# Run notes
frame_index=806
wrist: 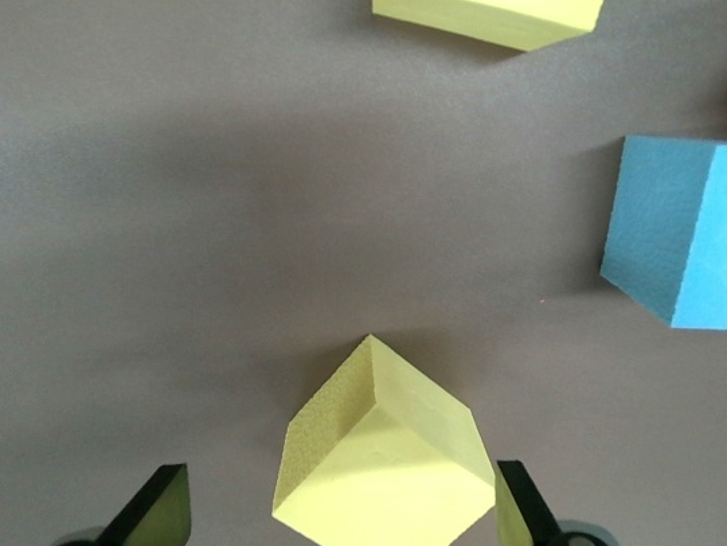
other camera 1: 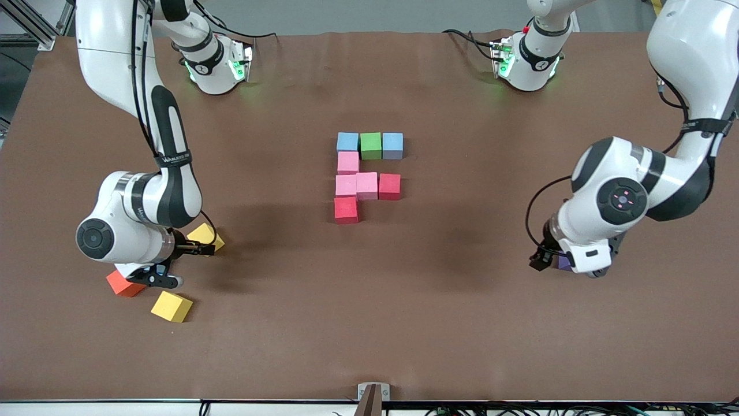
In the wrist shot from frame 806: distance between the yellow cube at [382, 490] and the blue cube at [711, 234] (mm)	139
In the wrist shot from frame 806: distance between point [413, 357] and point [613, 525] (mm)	144
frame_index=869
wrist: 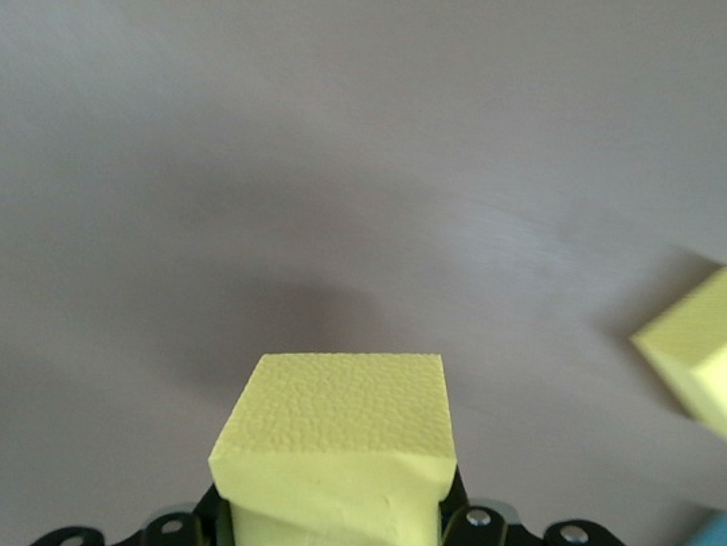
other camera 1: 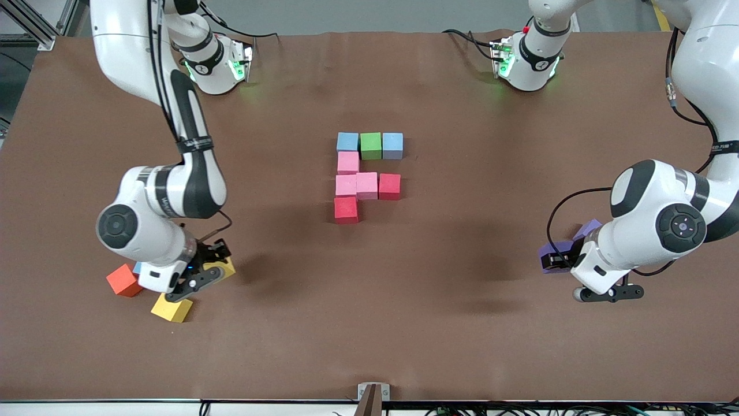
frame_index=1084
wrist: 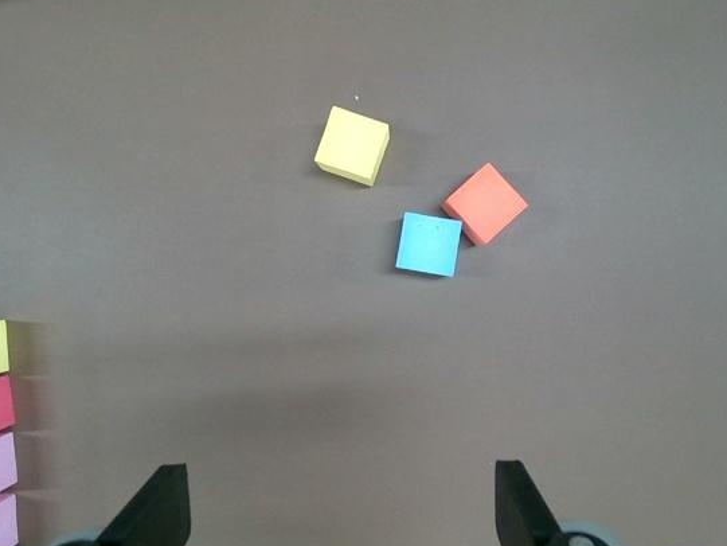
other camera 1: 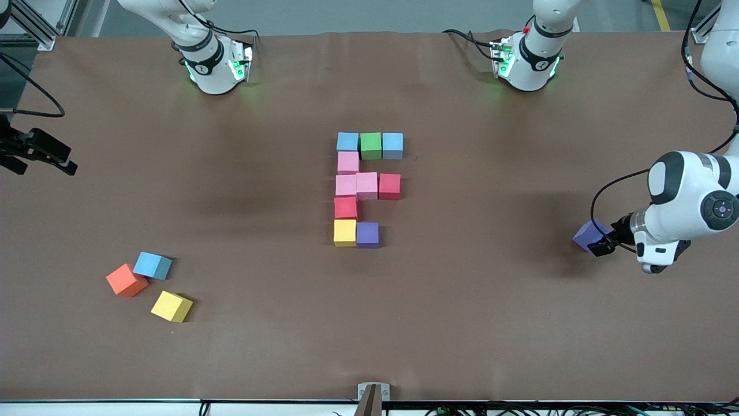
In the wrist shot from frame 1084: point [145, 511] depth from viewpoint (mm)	122
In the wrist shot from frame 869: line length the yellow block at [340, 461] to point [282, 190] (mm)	180
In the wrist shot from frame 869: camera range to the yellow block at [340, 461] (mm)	120
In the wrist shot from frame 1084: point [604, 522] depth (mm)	591
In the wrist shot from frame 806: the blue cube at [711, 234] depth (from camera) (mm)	157
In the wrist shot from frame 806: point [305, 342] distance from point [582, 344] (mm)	125
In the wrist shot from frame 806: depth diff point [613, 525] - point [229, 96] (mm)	60
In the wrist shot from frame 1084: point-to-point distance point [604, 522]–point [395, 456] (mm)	255
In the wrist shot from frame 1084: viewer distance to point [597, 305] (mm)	589
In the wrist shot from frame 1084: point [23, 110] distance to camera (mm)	631
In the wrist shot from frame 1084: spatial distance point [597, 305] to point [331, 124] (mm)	361
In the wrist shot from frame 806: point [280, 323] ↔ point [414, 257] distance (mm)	66
